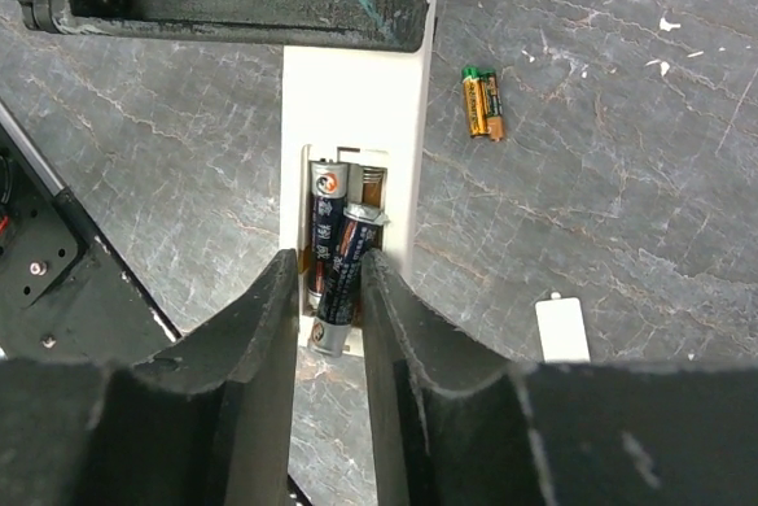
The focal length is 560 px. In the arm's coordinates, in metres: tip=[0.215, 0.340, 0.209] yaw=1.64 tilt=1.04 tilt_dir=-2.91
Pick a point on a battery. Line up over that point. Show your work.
Battery: at (364, 221)
Spot straight below the gripper: (331, 259)
Offset right in the image ~ 0.010 m
Offset up in the image ~ 0.009 m
Image right, in the arm's axes = (cos(yaw), sin(yaw)) = (cos(1.64), sin(1.64)) = (-0.069, 0.998)
Image up, in the arm's axes = (-sin(yaw), cos(yaw)) = (-0.998, -0.069)
Move = offset right * image right + offset up * image up = 0.010 * (-0.069, 0.998) + 0.009 * (-0.998, -0.069) = (-0.010, 0.009) m
Target = tip + move = (0.215, 0.340) + (-0.010, 0.009) = (0.205, 0.349) m
Length of the move = sqrt((-0.010)**2 + 0.009**2) = 0.013 m
Lined up already (within 0.02 m)? 0.013 < 0.02, so yes
